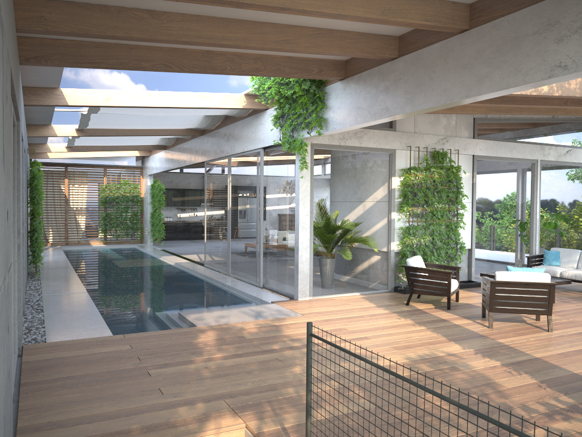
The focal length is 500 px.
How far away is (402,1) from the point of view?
187 inches

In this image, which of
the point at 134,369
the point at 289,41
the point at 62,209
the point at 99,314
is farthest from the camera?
the point at 62,209

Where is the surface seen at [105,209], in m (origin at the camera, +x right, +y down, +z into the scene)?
(-7.29, -0.37, 19.86)

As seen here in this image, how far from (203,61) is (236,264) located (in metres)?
5.66

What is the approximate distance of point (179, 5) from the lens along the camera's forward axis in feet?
15.6

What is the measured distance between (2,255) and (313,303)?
6.30 meters

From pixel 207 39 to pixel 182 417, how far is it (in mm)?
3530

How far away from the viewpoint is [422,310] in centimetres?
773

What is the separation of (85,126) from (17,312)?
665cm

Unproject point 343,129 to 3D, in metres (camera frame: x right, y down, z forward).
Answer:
(0.76, -1.29, 7.33)

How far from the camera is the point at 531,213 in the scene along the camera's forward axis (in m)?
11.2

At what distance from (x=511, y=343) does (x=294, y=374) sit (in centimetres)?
280

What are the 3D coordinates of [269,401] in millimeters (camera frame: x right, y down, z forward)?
(-174, 1495, 4125)

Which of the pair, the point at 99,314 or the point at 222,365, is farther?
the point at 99,314

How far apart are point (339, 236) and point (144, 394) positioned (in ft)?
17.1

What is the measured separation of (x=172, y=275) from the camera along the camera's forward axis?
11875 millimetres

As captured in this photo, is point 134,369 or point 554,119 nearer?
point 134,369

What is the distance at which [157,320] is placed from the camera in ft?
24.0

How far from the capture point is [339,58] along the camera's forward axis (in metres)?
7.10

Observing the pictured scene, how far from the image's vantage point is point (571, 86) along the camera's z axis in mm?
8092

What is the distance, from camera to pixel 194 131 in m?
13.2

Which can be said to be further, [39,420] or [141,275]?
[141,275]

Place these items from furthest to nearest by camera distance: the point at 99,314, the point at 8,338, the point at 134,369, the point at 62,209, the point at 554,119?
the point at 62,209
the point at 554,119
the point at 99,314
the point at 134,369
the point at 8,338
